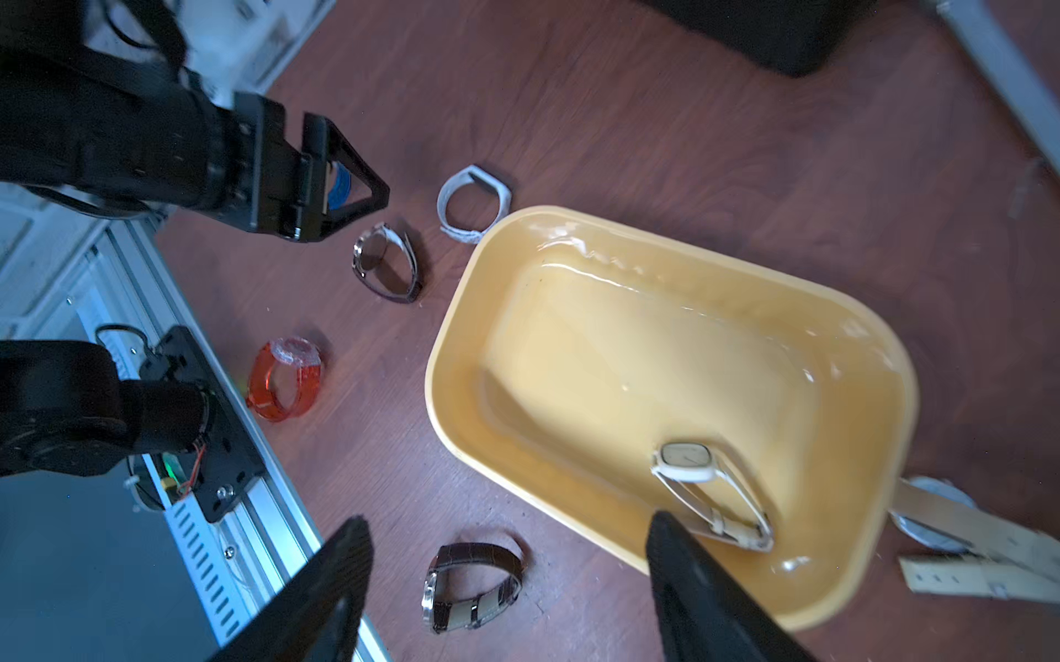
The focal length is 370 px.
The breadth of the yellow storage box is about 17 cm.
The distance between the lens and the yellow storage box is 20 cm.
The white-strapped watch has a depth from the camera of 24 cm.
